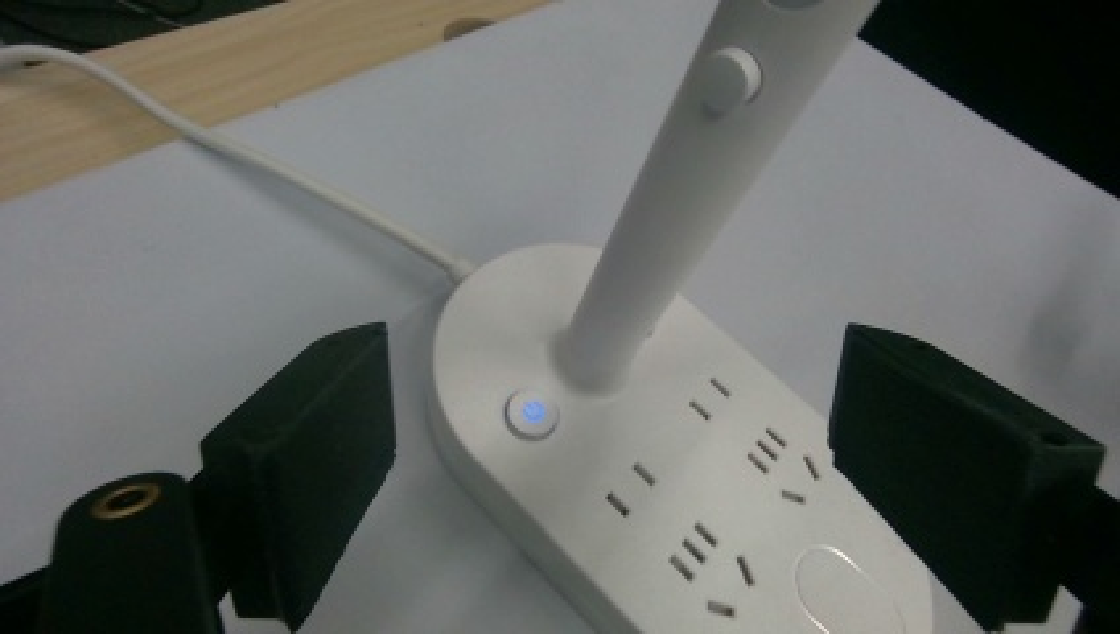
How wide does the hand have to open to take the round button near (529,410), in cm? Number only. 1.6
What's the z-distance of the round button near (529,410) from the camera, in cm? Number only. 17.0
